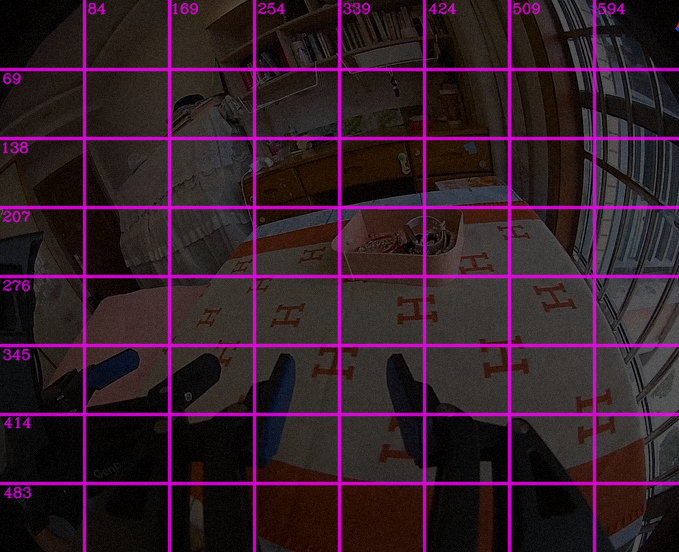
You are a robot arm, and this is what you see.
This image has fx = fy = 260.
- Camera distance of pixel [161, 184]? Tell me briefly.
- The depth is 132.1 cm.
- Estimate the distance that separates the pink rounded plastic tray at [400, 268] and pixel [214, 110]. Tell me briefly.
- It's about 146.0 cm.
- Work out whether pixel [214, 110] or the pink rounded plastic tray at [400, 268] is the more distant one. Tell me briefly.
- Pixel [214, 110] sits farther back.
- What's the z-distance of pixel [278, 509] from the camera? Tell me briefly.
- Approximately 16.1 cm.
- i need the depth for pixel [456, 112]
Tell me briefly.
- 87.0 cm.
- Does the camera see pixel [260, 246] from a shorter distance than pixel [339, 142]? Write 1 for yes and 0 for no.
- 1
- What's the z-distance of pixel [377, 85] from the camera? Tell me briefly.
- Roughly 111.2 cm from the viewpoint.
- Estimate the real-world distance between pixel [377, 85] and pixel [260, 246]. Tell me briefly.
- That's roughly 125.8 cm.
